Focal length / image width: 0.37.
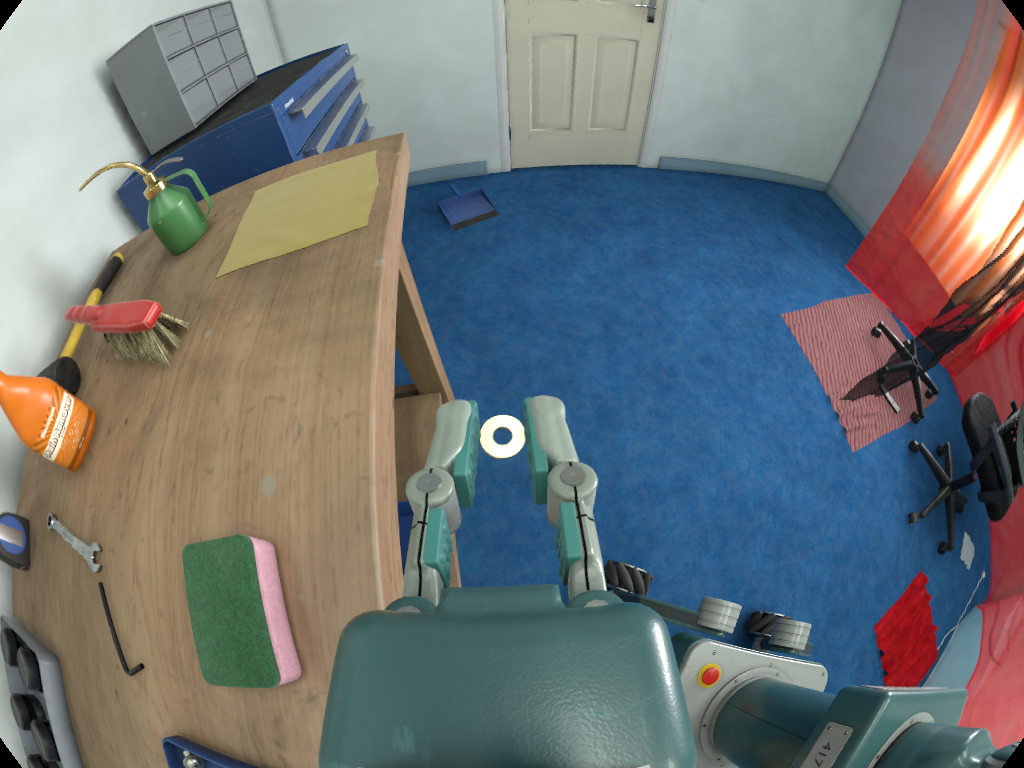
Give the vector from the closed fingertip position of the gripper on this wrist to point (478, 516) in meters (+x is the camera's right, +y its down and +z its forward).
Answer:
(-0.094, 0.369, 0.926)

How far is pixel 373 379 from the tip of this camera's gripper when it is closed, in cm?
16.8

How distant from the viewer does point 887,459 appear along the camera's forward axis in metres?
1.022

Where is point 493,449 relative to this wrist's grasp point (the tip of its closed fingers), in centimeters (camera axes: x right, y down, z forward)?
(-0.3, 0.5, 0.9)

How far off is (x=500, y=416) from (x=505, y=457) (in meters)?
0.016

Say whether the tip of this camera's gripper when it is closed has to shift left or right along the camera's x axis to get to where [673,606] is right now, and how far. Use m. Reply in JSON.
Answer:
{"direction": "right", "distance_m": 0.330}

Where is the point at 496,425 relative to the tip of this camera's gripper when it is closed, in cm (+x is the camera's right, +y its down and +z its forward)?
(-0.2, -0.3, 1.4)

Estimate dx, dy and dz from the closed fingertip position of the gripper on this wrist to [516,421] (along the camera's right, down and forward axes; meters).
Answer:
(0.005, -0.004, 0.014)

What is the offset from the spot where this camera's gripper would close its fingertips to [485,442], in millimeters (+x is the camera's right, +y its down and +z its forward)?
(-6, 3, 11)

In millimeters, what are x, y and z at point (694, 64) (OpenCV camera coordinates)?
(981, -1718, 1325)

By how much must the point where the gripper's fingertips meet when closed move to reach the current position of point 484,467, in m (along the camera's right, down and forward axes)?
(-0.080, 0.236, 0.998)

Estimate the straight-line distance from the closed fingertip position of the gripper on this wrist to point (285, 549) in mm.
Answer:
186

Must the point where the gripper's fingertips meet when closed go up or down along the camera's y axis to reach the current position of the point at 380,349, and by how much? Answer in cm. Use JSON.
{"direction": "up", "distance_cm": 4.4}

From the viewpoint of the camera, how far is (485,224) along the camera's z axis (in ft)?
5.478

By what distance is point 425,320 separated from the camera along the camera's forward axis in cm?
78.9

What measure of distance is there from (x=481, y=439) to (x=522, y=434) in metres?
0.014

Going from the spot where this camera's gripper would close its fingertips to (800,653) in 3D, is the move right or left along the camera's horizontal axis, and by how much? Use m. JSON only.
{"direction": "right", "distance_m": 0.636}

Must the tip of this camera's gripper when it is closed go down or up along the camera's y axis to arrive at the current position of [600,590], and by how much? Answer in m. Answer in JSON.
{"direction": "down", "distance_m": 0.024}

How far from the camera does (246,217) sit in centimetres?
38.2

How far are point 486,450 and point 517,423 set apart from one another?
15 mm
